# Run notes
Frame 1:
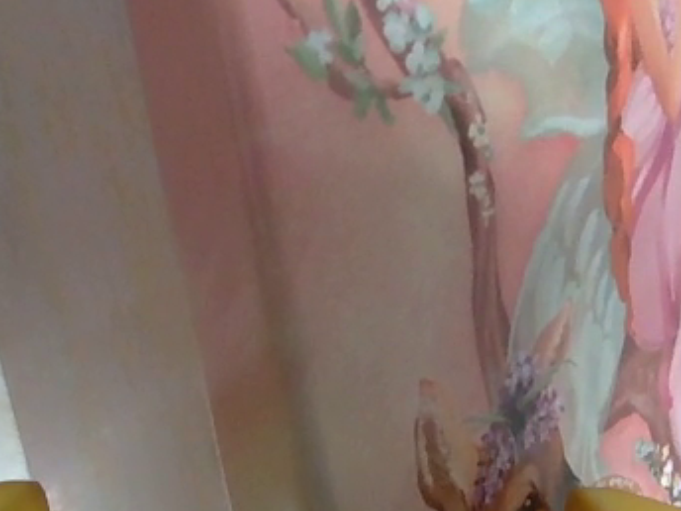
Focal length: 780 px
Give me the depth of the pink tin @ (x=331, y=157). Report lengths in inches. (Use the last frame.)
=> Measured from the camera, the pink tin @ (x=331, y=157) is 2.7 in away.
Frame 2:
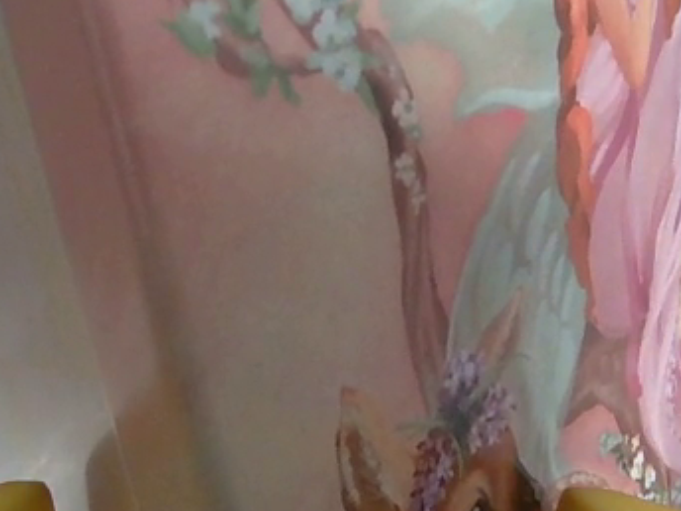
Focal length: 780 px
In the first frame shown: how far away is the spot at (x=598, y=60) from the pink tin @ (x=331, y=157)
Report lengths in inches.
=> Between the pink tin @ (x=331, y=157) and the spot at (x=598, y=60), the distance is 1.7 in.
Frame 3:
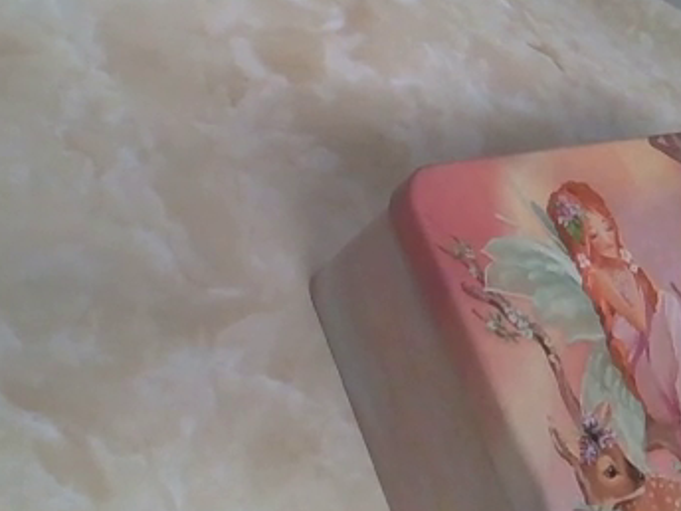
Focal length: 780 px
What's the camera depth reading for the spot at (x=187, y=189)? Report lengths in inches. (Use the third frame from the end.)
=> In camera coordinates, the spot at (x=187, y=189) has a depth of 2.6 in.
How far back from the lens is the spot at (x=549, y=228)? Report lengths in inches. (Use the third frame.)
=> The camera is separated from the spot at (x=549, y=228) by 10.9 in.
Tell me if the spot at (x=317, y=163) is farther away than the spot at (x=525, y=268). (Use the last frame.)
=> Yep
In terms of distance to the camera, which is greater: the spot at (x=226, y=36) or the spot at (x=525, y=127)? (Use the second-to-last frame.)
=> Comparing the spot at (x=525, y=127) and the spot at (x=226, y=36), the more distant object is the spot at (x=525, y=127).
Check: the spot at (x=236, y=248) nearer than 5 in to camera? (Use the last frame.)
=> Nope
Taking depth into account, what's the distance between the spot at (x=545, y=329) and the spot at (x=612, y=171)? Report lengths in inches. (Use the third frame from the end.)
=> Straight-line distance, the spot at (x=545, y=329) to the spot at (x=612, y=171): 0.9 in.
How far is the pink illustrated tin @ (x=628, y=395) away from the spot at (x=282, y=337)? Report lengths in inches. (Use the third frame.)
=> As the crow flies, the pink illustrated tin @ (x=628, y=395) to the spot at (x=282, y=337) is 5.0 in.
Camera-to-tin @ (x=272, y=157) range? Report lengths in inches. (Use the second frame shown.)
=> The estimated depth of the tin @ (x=272, y=157) from the camera is 2.6 in.
